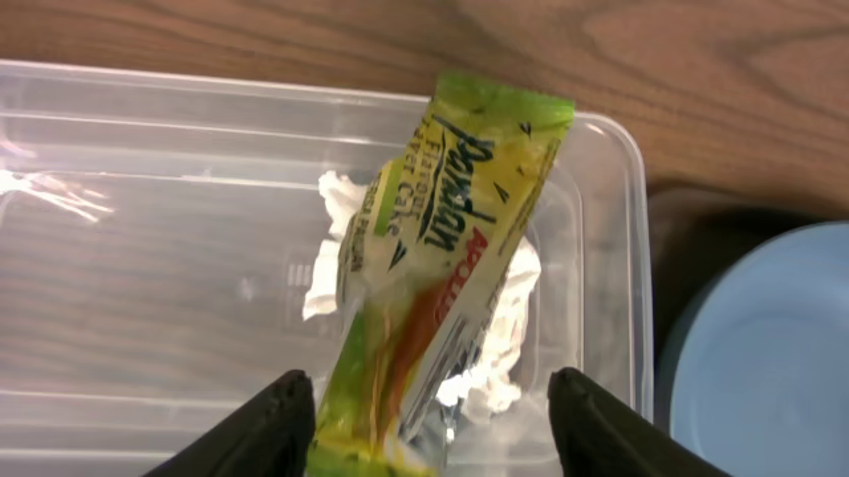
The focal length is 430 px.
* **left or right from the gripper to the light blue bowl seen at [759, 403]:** right
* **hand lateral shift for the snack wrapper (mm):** right 4
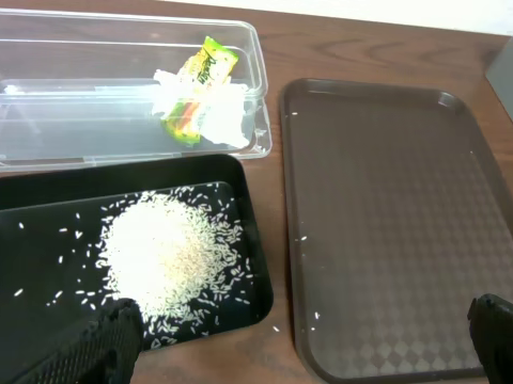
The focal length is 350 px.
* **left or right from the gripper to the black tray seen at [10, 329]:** left
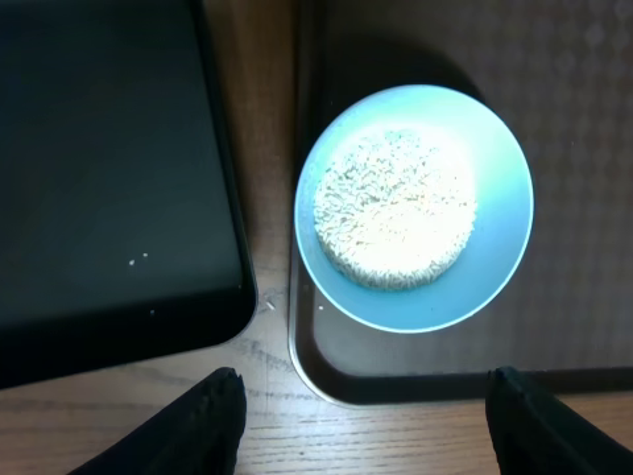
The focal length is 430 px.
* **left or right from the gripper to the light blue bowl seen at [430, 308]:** right
